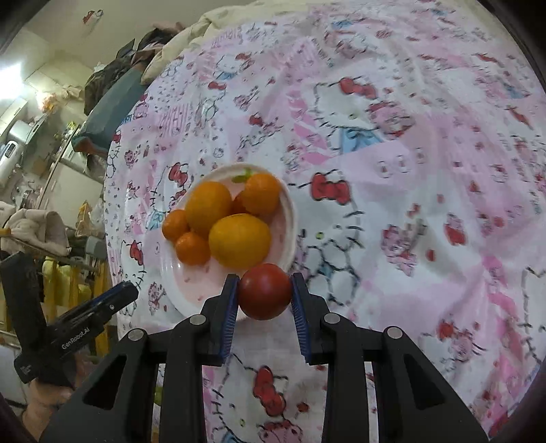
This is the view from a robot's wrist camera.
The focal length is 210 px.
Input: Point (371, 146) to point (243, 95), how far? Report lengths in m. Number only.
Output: 0.265
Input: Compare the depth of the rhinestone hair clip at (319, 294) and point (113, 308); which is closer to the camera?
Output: not visible
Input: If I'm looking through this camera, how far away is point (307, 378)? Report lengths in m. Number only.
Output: 0.150
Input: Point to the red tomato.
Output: (264, 291)
